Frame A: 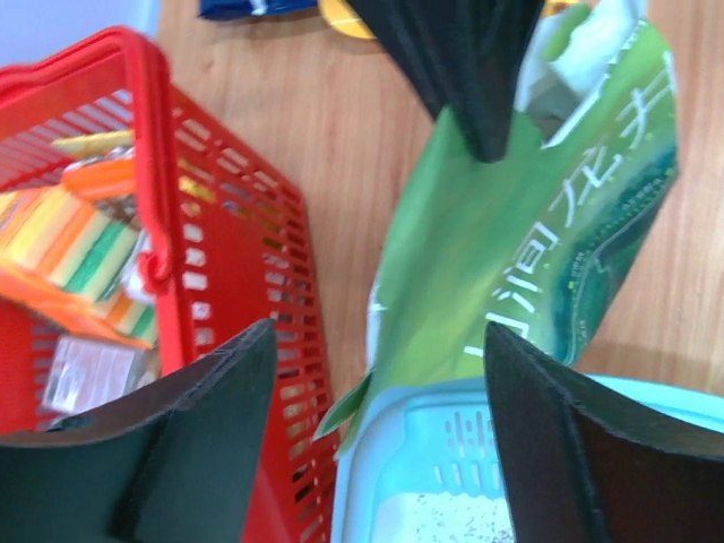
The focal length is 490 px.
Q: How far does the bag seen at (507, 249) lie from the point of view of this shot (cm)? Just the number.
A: 20.7
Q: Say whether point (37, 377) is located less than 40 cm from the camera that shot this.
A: Nope.
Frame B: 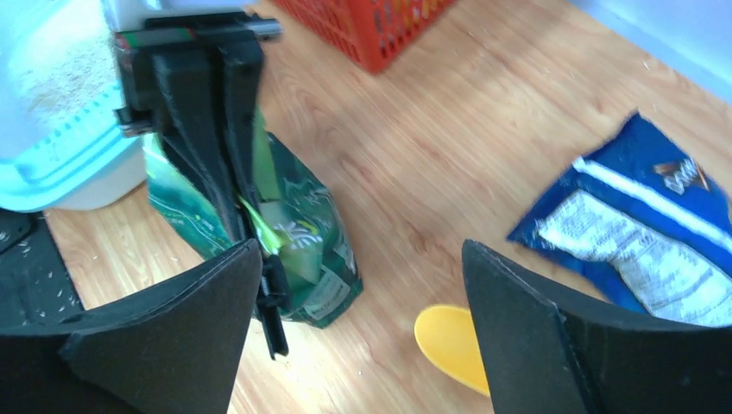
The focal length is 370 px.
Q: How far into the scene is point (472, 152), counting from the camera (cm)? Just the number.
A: 42.4
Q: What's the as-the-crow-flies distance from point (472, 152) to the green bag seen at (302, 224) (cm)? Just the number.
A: 23.0
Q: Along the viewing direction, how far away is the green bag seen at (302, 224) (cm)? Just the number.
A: 29.2
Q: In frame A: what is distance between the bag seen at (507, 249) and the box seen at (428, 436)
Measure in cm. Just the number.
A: 17.3
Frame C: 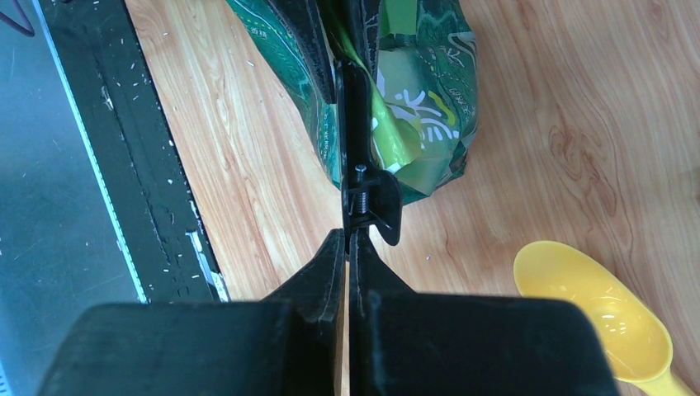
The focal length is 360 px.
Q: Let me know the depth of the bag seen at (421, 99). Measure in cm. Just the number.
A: 17.7
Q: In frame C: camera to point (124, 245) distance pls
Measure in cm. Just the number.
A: 44.0
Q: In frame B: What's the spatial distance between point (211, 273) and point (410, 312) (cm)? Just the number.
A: 30.5
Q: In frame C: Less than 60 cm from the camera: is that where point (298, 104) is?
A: Yep.
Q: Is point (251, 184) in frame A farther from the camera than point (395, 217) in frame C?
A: Yep.
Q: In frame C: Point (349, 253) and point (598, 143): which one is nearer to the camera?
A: point (349, 253)
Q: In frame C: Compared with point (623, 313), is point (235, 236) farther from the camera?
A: Yep.
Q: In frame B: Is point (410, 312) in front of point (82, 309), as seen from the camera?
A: Yep.
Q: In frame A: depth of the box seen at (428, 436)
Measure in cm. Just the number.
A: 32.9
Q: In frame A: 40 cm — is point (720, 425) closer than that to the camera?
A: Yep.
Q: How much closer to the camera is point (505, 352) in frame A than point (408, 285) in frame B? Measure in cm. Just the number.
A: 26.6
